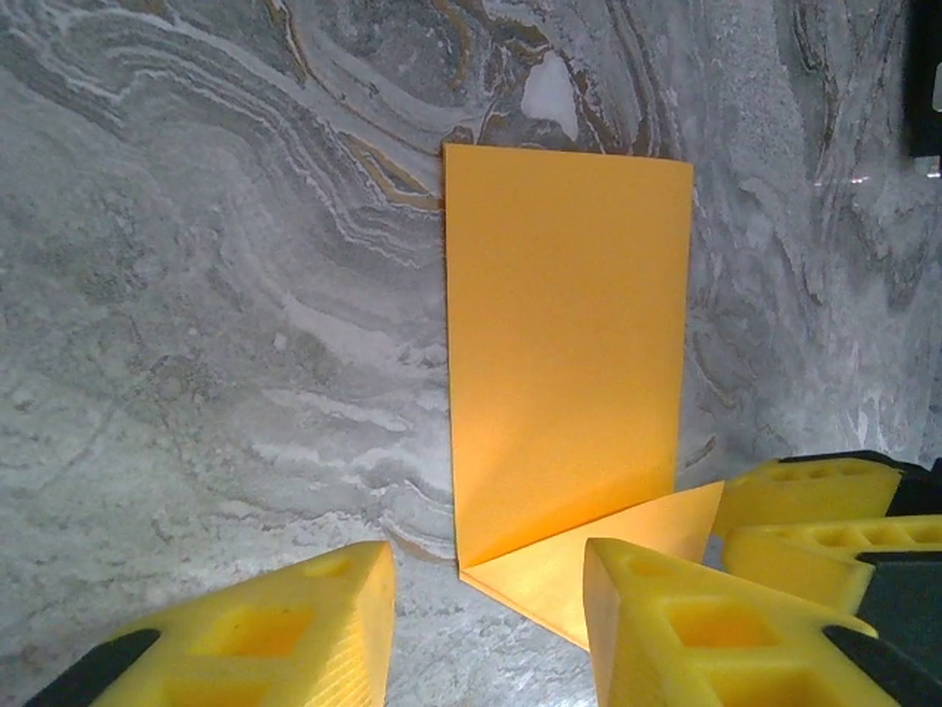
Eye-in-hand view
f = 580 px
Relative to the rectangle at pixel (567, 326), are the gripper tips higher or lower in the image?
In the image, the gripper tips appear lower than the rectangle at pixel (567, 326).
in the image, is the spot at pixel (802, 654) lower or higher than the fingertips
The spot at pixel (802, 654) is lower in the image.
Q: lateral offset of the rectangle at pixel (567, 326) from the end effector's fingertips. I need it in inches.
My estimate is 0.9 in to the right.
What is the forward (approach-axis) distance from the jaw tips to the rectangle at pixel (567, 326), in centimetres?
About 7.6 cm.
